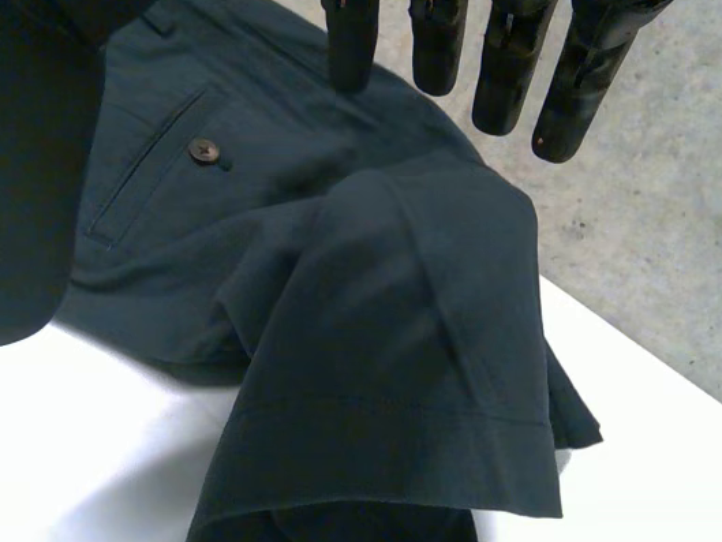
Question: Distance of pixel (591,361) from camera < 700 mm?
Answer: yes

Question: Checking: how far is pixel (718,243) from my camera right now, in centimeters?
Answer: 60 cm

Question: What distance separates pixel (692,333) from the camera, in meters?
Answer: 0.62 m

